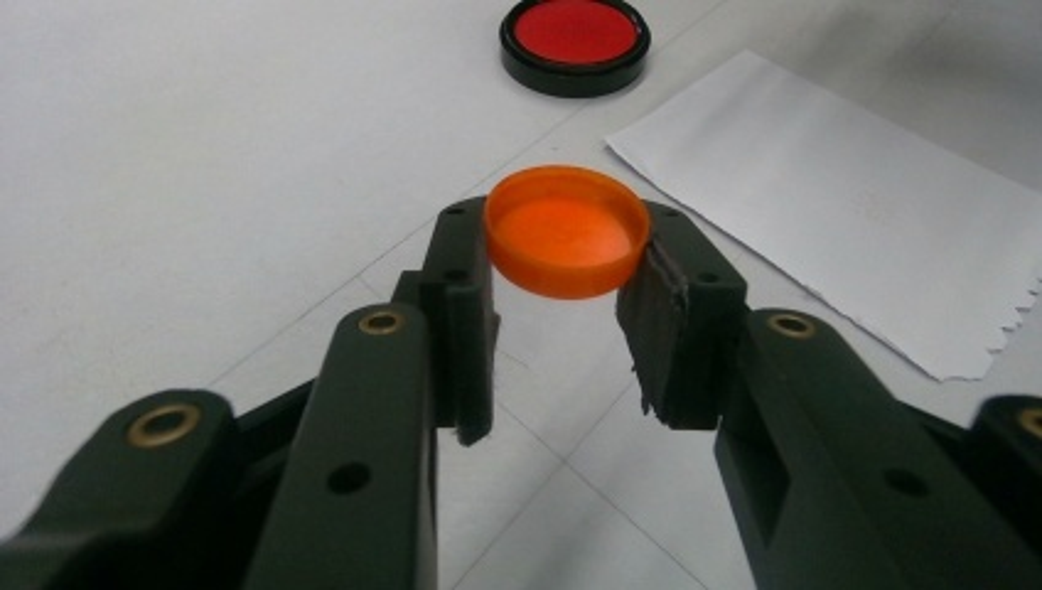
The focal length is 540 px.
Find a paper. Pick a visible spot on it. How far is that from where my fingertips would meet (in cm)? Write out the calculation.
Where the fingertips would meet: at (544, 272), depth ≈ 10.8 cm
Paper: at (898, 227), depth ≈ 19.4 cm
Forward = object depth - fingertip depth = 19.4 - 10.8 = 8.6 cm
Right of the fingertips ≈ 13.3 cm
Down from the fingertips ≈ -2.0 cm
Total distance = √(forward² + right² + down²) = √(8.6² + 13.3² + (-2.0)²) = 16.0 cm
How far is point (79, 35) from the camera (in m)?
0.26
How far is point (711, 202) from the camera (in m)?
0.20
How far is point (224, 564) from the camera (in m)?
0.06
